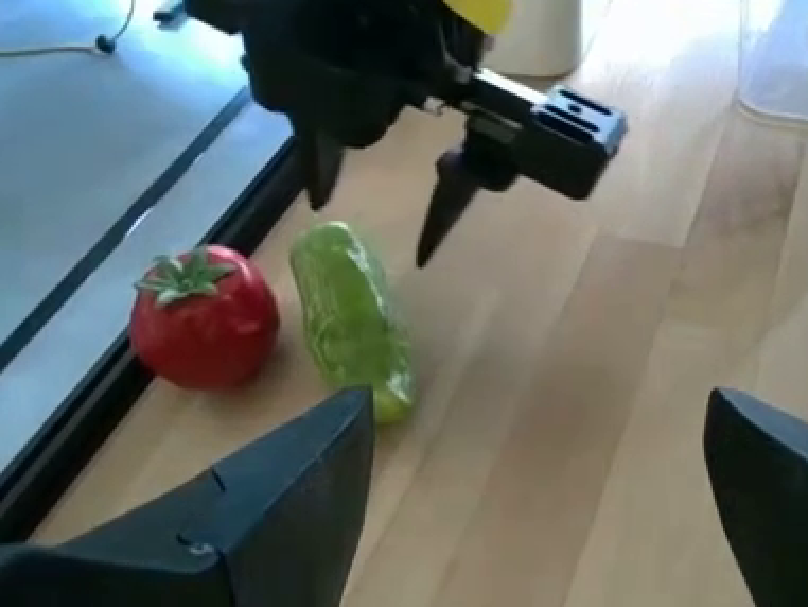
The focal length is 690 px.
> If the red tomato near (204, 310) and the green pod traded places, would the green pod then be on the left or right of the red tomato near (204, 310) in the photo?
Left
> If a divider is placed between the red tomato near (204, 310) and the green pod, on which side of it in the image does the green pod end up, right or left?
Right
